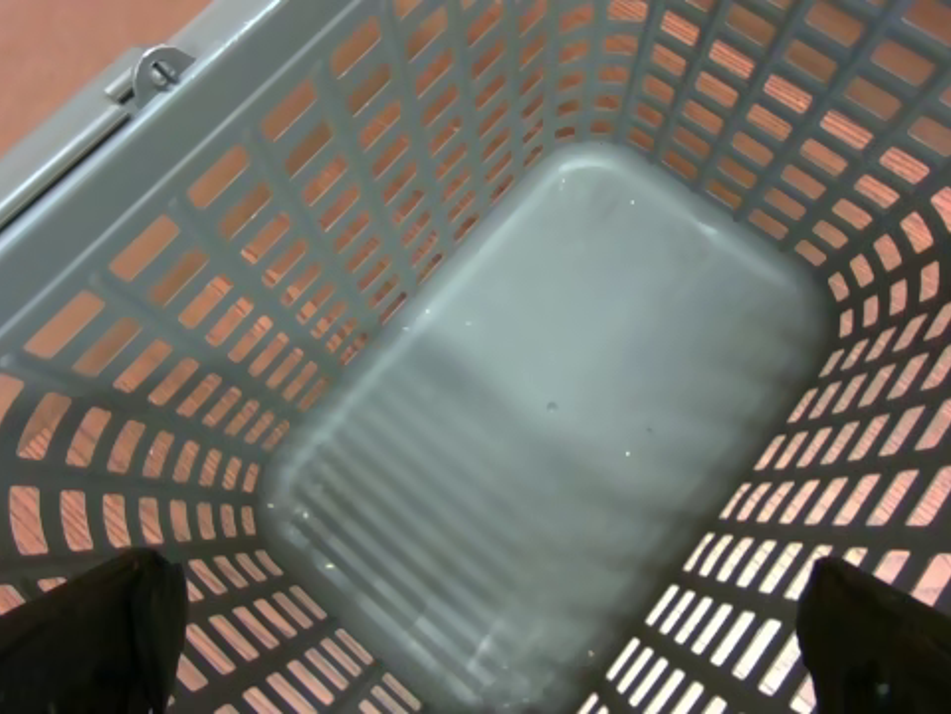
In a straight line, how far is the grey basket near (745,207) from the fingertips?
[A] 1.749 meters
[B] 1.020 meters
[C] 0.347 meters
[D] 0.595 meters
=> [C] 0.347 meters
